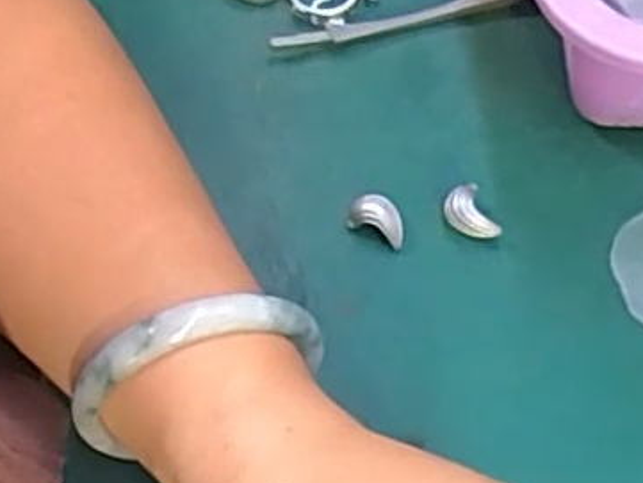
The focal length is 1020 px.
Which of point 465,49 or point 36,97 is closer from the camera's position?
point 36,97

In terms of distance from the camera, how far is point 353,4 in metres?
0.377

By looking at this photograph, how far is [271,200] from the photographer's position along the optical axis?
348mm

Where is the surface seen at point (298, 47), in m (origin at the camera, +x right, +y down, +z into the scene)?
(-0.009, -0.070, 0.369)

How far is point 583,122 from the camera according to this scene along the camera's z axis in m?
0.361

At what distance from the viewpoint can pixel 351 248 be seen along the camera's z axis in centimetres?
34.0

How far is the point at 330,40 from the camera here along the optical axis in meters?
0.371

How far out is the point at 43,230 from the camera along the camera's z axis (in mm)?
269

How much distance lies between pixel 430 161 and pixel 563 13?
0.277 ft

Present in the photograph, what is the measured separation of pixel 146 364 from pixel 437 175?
142 mm

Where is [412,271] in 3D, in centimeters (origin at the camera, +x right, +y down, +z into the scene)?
(2.9, 1.0, 33.7)

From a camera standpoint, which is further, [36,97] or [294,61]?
[294,61]

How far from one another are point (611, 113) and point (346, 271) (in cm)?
10.2

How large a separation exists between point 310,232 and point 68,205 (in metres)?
0.098

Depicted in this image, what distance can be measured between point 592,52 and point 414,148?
86 mm

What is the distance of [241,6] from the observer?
0.379 meters

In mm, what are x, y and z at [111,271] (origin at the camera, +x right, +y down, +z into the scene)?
(-55, 8, 263)

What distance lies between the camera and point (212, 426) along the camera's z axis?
0.236m

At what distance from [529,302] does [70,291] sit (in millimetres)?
148

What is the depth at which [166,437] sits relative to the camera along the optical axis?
0.798ft
